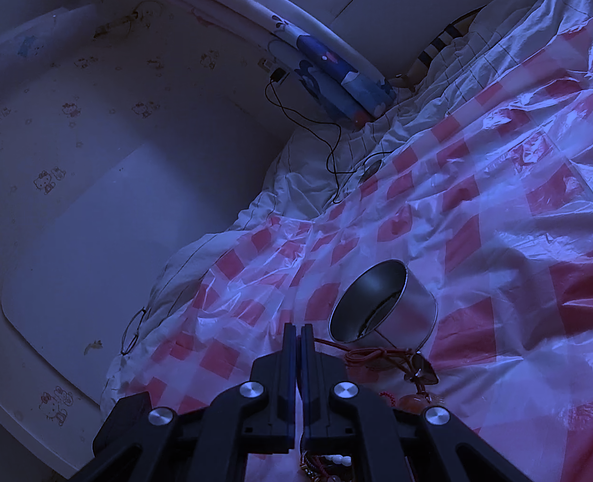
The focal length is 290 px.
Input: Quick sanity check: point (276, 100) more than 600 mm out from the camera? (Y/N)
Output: Y.
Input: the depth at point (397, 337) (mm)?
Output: 222 mm.
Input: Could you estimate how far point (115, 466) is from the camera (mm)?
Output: 43 mm.
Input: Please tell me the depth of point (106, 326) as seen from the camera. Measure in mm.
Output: 699 mm.
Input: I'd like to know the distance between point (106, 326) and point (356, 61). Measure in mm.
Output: 1153 mm.
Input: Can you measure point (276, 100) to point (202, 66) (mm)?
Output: 526 mm.
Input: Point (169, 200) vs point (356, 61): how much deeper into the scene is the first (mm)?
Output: 142 mm.
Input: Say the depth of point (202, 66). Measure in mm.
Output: 1228 mm.
